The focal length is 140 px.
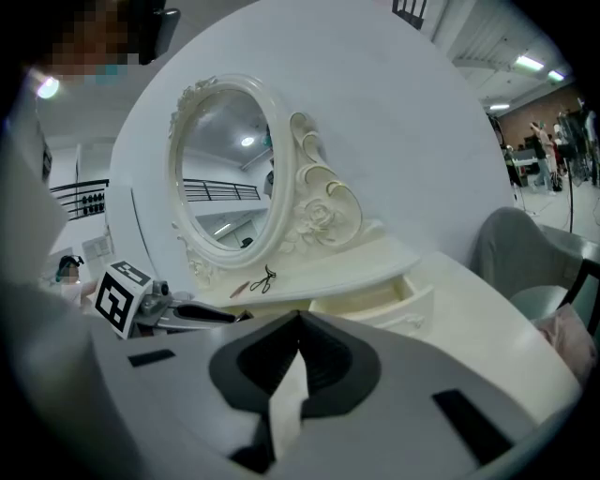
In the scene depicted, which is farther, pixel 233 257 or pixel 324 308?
pixel 233 257

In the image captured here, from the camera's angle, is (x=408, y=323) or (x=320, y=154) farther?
(x=320, y=154)

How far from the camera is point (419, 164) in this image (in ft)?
0.788

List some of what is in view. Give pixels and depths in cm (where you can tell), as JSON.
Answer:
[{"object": "grey chair", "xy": [525, 252]}, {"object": "drawer", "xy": [375, 303], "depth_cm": 21.1}]

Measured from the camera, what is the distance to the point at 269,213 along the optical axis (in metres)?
0.326

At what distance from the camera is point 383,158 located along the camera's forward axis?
261 millimetres

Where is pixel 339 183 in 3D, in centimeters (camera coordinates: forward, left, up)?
(26.9, -7.6, 11.4)

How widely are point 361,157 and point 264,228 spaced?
279mm

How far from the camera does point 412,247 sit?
28.9 centimetres

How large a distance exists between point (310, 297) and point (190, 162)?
5069 mm

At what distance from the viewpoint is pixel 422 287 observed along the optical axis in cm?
20.3

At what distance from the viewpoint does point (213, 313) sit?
183mm

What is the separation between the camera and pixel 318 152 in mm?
293

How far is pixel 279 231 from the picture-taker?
1.086 ft

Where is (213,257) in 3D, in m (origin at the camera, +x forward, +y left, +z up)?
(0.421, 0.293, -0.058)

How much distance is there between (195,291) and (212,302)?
404 mm

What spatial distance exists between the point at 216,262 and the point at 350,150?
1.635 ft

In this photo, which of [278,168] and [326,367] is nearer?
[326,367]
